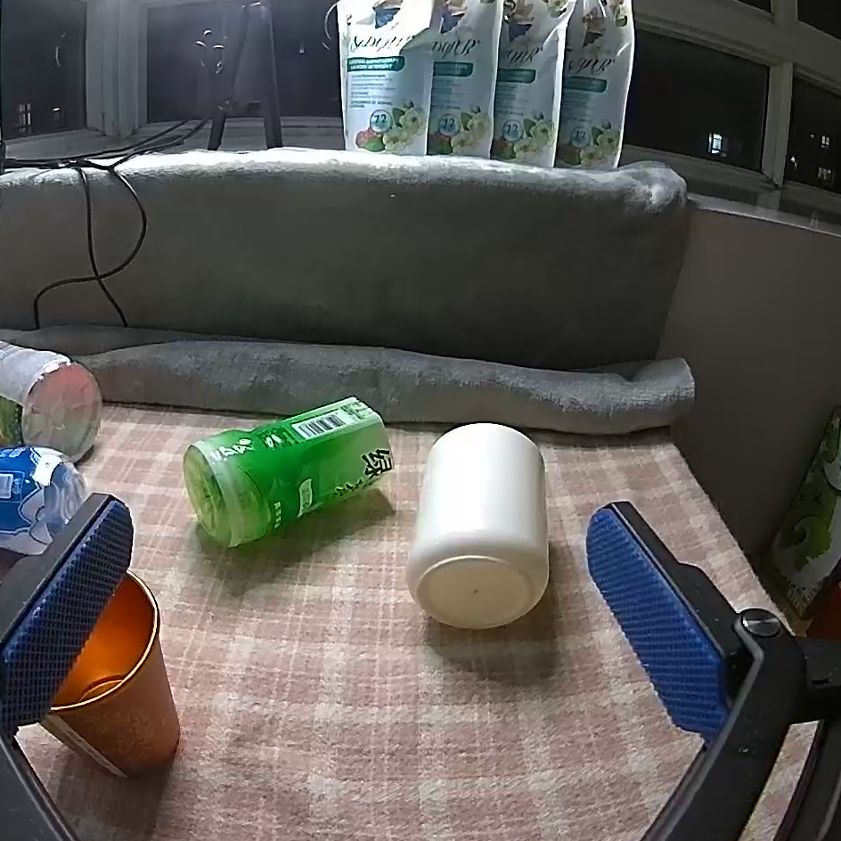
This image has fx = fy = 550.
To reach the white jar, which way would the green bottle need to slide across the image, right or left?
right
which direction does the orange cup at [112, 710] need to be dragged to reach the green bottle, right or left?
right
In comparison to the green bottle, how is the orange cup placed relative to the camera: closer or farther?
closer
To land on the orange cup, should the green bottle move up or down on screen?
down
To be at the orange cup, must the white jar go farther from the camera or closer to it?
closer
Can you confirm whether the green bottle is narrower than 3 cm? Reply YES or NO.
NO
